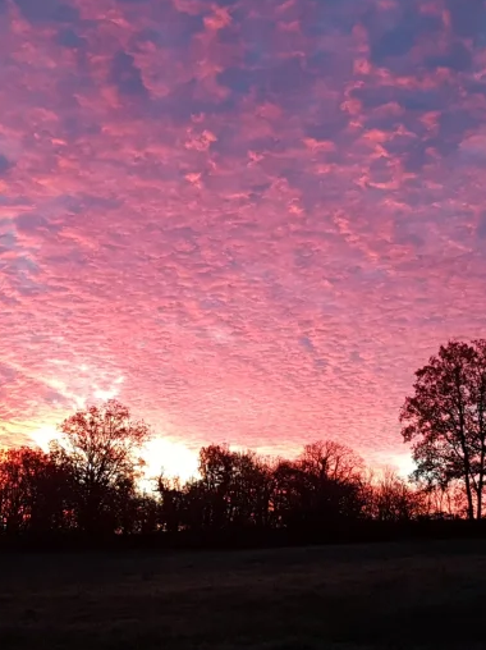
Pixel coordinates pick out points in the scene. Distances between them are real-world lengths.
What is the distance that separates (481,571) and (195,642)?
20.7 meters

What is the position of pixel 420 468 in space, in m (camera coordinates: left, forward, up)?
(-16.91, 75.75, -13.63)

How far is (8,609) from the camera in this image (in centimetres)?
3810

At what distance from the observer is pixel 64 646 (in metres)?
28.3

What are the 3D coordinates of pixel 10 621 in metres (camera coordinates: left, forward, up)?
(10.13, 34.11, -12.80)

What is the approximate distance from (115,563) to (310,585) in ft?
95.2

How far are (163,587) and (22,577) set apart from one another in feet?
53.1

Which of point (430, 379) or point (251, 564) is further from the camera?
point (430, 379)

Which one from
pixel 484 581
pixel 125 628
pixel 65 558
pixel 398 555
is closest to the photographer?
pixel 125 628

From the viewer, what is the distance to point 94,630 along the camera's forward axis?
102ft

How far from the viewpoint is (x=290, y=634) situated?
30001 millimetres

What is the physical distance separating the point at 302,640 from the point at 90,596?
1836 centimetres

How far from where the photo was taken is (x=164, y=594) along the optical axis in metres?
41.6

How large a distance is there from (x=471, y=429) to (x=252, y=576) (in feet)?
113

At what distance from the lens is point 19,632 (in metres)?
30.9

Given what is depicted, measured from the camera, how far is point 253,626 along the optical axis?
31572 millimetres

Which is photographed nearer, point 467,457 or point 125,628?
point 125,628

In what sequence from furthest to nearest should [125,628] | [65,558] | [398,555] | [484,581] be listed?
[65,558] > [398,555] > [484,581] > [125,628]

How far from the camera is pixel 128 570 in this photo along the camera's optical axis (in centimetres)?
6043

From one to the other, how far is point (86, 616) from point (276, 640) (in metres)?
10.7

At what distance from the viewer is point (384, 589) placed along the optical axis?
38537mm

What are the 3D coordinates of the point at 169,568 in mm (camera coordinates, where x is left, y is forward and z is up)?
(5732, 60546, -18613)

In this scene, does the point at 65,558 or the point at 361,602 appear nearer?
the point at 361,602
